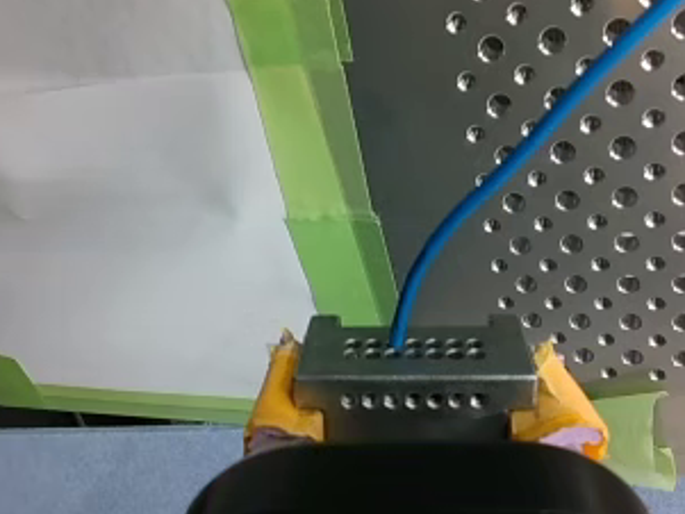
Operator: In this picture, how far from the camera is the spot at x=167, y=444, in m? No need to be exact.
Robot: 0.45
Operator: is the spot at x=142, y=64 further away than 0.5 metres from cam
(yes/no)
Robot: no
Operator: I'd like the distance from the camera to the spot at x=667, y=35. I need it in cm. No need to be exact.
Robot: 21
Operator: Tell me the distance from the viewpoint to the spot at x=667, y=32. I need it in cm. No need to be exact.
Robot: 21
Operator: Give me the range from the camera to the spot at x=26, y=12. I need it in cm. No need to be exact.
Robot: 29
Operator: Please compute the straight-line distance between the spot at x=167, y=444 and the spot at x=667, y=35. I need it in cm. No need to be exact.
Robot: 37
